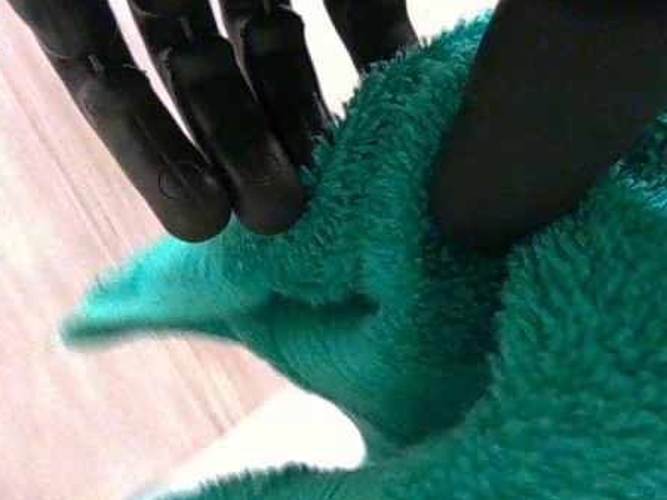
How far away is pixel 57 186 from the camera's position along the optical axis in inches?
22.83

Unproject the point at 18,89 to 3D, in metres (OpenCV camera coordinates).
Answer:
(-0.313, -0.159, 0.573)

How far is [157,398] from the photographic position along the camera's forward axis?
0.600 m

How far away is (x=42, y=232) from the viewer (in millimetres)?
569

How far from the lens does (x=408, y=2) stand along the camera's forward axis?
0.811 metres

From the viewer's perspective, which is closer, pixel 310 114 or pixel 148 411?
pixel 310 114

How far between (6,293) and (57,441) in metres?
0.149

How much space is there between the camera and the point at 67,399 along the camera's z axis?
56.3 centimetres

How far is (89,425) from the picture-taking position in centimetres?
57.0

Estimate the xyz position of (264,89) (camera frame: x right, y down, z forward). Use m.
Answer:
(-0.016, -0.037, 0.134)

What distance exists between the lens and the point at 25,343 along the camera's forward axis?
1.813 ft

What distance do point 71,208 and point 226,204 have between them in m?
0.518

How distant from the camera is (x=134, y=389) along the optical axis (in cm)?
59.1

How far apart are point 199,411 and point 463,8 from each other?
0.673 m

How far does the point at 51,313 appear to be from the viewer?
1.854 feet

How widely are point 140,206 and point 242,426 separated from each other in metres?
0.261

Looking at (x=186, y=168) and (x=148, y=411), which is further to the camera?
(x=148, y=411)

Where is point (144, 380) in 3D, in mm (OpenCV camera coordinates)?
(-193, 133, 597)

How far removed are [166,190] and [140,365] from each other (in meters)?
0.521

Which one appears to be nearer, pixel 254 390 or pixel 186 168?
pixel 186 168
